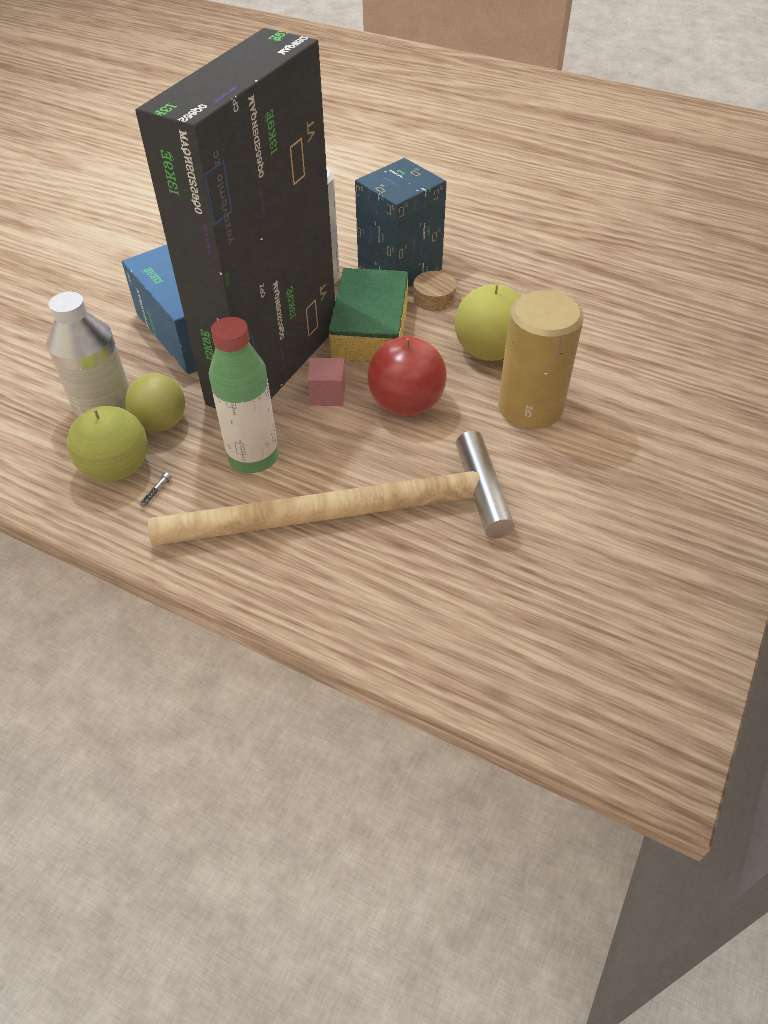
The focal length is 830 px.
Along the viewing direction, how far away is the box near <400, 219> in metres?
0.896 m
Depth of the cylinder near <434, 291> from the viewer in metres?
0.936 m
Camera-wise, the sponge near <367, 312> or the hammer near <354, 502>, which is closer?
the hammer
